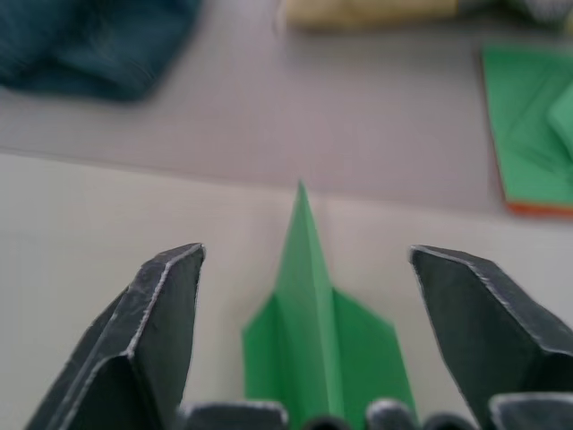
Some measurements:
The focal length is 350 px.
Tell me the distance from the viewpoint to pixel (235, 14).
around 317mm
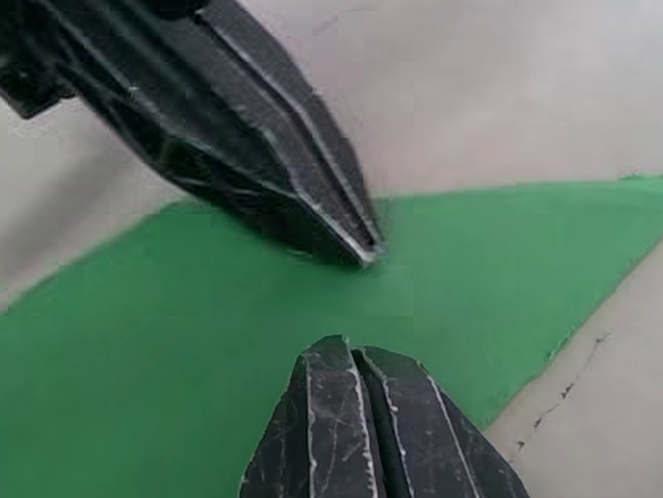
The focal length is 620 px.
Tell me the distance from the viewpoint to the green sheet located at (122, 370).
around 109mm
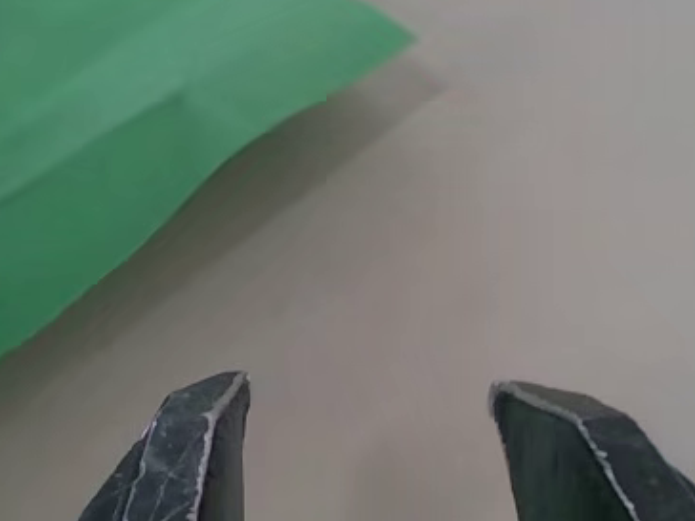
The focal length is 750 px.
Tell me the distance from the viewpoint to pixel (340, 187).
around 169mm
